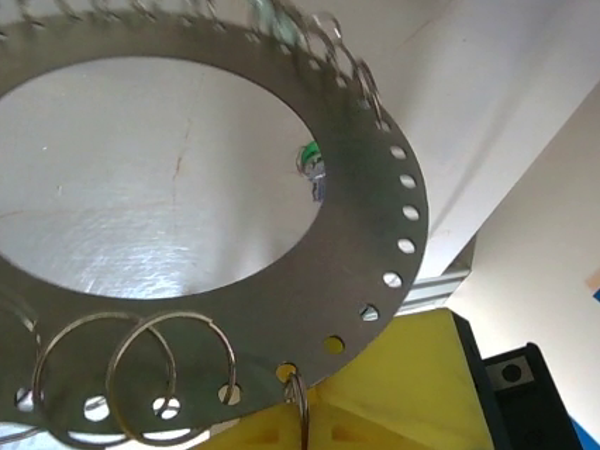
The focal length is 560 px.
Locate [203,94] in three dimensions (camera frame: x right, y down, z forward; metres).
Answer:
(-0.046, -0.062, 0.263)

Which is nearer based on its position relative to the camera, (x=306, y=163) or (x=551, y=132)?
(x=306, y=163)

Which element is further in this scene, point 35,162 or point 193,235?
point 193,235

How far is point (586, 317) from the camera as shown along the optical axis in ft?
2.079

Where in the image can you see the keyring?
(378,220)

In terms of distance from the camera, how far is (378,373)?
0.390 feet

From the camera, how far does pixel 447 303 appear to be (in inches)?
29.57

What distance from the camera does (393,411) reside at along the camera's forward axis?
0.366 feet

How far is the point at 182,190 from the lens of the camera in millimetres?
298

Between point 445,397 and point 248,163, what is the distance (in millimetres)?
223

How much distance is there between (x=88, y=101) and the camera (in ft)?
0.753

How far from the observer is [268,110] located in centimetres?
29.6

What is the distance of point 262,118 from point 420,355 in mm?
202

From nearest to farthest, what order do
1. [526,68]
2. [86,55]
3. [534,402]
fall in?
1. [534,402]
2. [86,55]
3. [526,68]

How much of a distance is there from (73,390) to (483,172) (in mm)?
476

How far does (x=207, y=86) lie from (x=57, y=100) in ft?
0.226

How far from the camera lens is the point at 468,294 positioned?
72.9cm

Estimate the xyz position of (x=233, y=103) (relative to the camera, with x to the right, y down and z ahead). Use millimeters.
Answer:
(-34, -61, 278)
